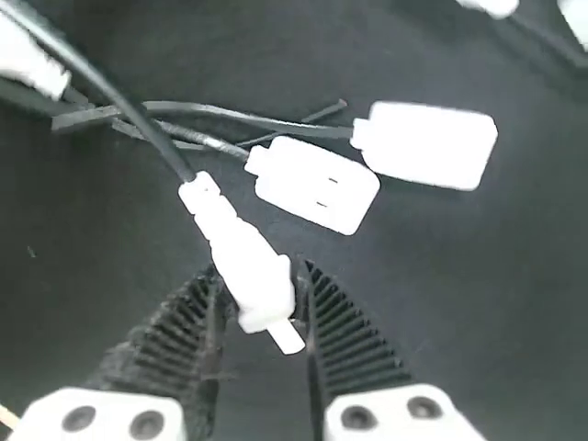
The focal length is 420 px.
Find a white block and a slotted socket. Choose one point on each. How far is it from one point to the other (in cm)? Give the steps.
White block: at (427, 143), depth: about 17.7 cm
Slotted socket: at (317, 184), depth: about 18.2 cm
Gap in the image plane: about 4.9 cm
Depth gap = 18.2 - 17.7 = 0.5 cm
Distance = sqrt(gap in the image plane^2 + depth gap^2) = sqrt(4.9^2 + 0.5^2) = 4.9 cm
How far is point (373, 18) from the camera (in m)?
0.18
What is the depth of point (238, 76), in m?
0.18
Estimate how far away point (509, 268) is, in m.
0.22
